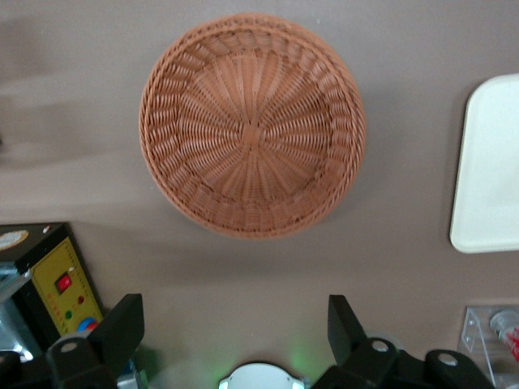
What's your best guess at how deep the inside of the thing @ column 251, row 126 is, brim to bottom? 4.6 centimeters.
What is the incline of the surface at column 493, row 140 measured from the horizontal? 1 deg.
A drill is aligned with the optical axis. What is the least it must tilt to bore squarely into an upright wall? 65 deg.
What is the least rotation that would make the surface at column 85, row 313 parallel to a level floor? 89 deg.
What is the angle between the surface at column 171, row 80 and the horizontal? 60 deg.
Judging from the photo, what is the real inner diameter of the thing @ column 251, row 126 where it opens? 27.4 centimeters.
